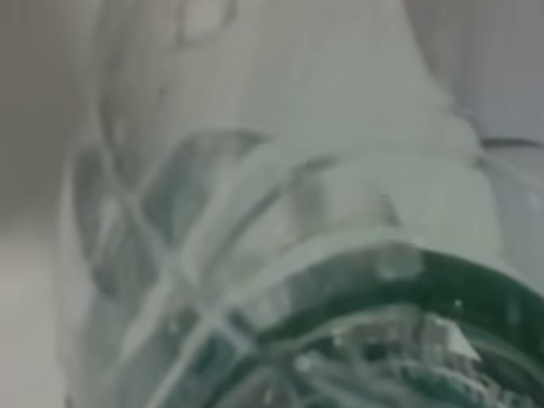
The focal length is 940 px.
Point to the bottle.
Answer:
(372,359)

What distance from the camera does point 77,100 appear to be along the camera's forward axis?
247 millimetres

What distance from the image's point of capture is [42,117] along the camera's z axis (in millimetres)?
238

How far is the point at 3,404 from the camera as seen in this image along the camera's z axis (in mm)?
242

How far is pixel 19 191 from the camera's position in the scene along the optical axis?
236 mm
